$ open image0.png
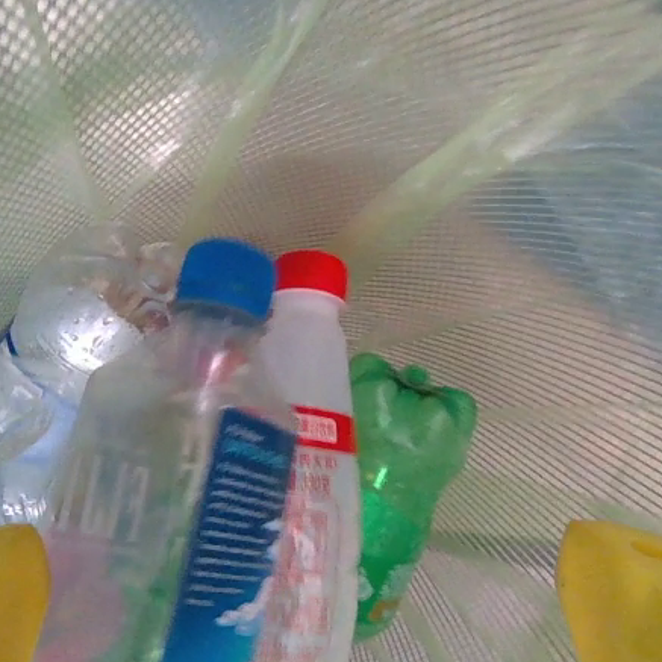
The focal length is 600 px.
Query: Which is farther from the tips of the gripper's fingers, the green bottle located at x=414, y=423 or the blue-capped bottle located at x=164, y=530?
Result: green bottle
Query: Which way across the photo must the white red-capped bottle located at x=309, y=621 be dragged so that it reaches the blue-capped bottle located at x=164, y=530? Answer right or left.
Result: left
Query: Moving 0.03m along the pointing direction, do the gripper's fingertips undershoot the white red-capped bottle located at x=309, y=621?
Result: Yes.
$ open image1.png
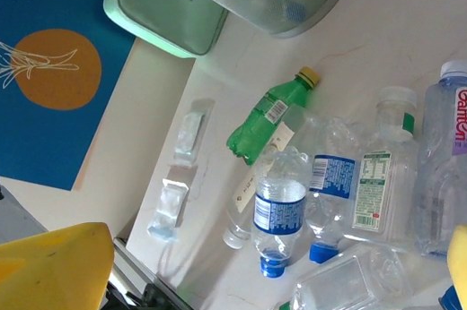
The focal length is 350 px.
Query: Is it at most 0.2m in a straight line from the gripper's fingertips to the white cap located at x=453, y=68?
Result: No.
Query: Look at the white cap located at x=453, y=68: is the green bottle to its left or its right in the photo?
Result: left
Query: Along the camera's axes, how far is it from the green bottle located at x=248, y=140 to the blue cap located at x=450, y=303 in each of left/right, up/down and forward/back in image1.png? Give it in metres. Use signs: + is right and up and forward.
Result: [0.171, -0.110, -0.216]
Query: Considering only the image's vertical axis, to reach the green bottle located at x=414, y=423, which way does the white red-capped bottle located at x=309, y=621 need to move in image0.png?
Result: up
